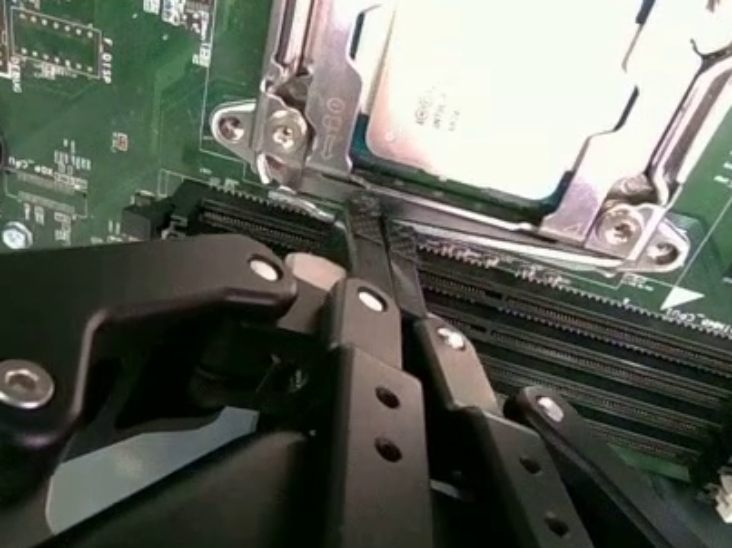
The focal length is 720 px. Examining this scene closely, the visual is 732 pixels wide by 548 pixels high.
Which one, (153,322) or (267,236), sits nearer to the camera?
(153,322)

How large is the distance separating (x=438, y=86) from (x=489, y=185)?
0.022 m

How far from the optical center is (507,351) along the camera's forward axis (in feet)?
0.568

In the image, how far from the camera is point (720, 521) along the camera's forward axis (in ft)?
0.609

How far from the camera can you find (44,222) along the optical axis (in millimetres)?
176

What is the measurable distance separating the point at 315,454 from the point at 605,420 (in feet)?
0.386

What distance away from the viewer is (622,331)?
0.166 metres

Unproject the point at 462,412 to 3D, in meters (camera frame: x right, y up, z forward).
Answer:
(0.013, -0.020, 0.102)

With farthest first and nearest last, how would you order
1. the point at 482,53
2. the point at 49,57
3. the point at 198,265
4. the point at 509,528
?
the point at 49,57, the point at 482,53, the point at 198,265, the point at 509,528

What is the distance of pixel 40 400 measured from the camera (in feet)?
0.223

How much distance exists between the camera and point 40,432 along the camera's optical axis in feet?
0.215

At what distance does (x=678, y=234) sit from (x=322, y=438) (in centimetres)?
9.9

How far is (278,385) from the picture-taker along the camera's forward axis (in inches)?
4.33

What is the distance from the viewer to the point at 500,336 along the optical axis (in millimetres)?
170

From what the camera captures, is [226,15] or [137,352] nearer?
[137,352]

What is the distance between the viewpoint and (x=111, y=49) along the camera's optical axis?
0.147 m

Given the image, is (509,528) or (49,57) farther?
(49,57)

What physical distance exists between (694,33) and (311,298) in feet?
0.257

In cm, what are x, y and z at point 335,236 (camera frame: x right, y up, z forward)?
(-0.7, 0.8, 15.3)

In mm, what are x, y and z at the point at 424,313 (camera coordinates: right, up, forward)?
(10, -7, 129)

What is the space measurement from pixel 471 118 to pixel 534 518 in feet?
0.255

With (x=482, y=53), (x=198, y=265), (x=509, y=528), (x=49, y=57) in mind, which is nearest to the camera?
(x=509, y=528)

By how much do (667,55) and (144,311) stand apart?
0.317 feet
